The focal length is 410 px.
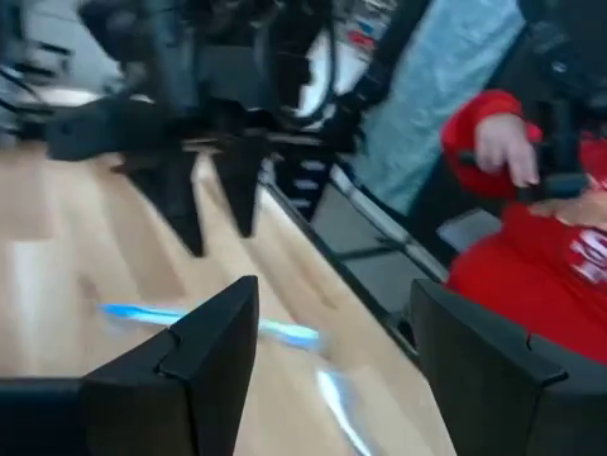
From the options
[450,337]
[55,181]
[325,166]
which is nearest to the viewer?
[450,337]

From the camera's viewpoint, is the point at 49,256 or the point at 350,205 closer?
the point at 49,256

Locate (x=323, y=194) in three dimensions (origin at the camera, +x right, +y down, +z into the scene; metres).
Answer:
(0.040, -0.069, 0.847)

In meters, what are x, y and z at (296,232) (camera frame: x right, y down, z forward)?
(-0.009, 0.006, 0.539)

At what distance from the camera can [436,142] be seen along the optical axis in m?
2.305

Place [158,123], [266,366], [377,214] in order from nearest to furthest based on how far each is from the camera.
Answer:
[158,123] < [266,366] < [377,214]

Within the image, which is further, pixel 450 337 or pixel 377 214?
pixel 377 214

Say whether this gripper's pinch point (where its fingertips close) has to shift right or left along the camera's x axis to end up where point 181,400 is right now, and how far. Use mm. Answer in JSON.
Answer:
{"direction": "left", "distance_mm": 26}

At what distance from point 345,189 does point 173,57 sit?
2649 mm

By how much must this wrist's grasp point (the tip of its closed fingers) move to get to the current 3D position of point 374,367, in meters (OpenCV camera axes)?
(0.058, 0.113, 0.277)

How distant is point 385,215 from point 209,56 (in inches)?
94.84

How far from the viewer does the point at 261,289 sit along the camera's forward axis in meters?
0.426

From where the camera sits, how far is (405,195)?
2502mm

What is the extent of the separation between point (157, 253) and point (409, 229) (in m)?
2.217

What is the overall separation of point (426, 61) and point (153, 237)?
7.542 feet

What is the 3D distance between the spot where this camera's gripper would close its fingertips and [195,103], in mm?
196

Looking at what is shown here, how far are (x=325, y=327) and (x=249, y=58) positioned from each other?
26.3 cm

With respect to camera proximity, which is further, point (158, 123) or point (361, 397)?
point (361, 397)

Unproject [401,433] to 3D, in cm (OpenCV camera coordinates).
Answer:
(8.1, 17.0, 33.6)

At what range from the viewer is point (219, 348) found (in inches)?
2.75

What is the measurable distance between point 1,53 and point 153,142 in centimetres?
38.1

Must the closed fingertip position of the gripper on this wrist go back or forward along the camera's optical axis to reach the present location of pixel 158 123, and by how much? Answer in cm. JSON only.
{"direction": "forward", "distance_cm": 12.5}

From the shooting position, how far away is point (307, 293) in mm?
446

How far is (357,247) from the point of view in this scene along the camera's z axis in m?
2.242

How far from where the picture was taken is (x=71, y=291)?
34.5 cm

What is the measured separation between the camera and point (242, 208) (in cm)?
33.2

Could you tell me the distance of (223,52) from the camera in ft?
0.845
